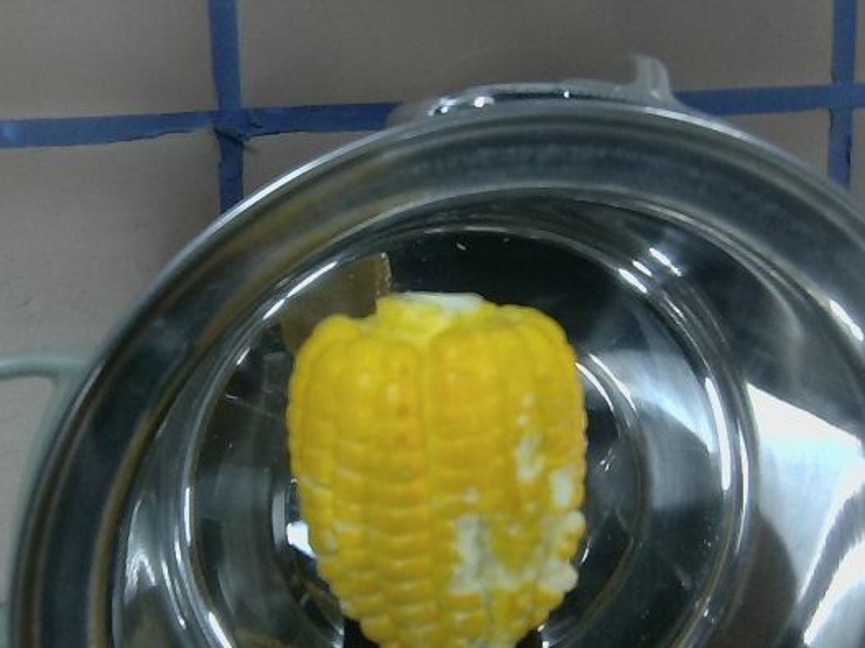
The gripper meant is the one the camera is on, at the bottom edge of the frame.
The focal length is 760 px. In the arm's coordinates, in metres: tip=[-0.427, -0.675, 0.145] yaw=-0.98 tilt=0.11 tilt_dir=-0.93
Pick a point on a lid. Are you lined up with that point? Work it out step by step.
Lid: pixel (652, 265)
Spot straight below the gripper: (431, 631)
Gap right in the picture ≈ 0.084 m
Gap up in the picture ≈ 0.075 m
Picture right, in the arm's axes = (cos(yaw), sin(yaw)) = (cos(-0.98), sin(-0.98)) = (0.557, -0.830)
Picture up, in the arm's axes = (-sin(yaw), cos(yaw)) = (0.830, 0.557)
Move = gap right * picture right + gap up * picture up = 0.084 * (0.557, -0.830) + 0.075 * (0.830, 0.557) = (0.109, -0.028) m
New position = tip + move = (-0.427, -0.675) + (0.109, -0.028) = (-0.318, -0.703) m
Length of the move = sqrt(0.109^2 + (-0.028)^2) = 0.113 m
Lined up (within 0.02 m)? 0.113 >= 0.02, so no
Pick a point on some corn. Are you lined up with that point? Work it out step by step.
Corn: pixel (436, 408)
Spot straight below the gripper: (431, 631)
Gap right in the picture ≈ -0.005 m
Gap up in the picture ≈ 0.054 m
Picture right, in the arm's axes = (cos(yaw), sin(yaw)) = (cos(-0.98), sin(-0.98)) = (0.557, -0.830)
Picture up, in the arm's axes = (-sin(yaw), cos(yaw)) = (0.830, 0.557)
Move = gap right * picture right + gap up * picture up = -0.005 * (0.557, -0.830) + 0.054 * (0.830, 0.557) = (0.042, 0.034) m
New position = tip + move = (-0.427, -0.675) + (0.042, 0.034) = (-0.385, -0.641) m
Length of the move = sqrt(0.042^2 + 0.034^2) = 0.054 m
Lined up (within 0.02 m)? 0.054 >= 0.02, so no
